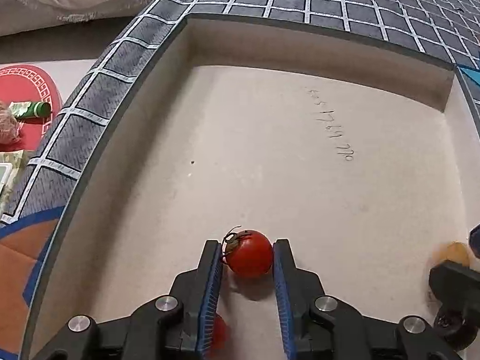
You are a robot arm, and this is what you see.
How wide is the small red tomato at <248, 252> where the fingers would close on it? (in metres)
0.02 metres
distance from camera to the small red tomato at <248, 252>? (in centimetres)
11 centimetres
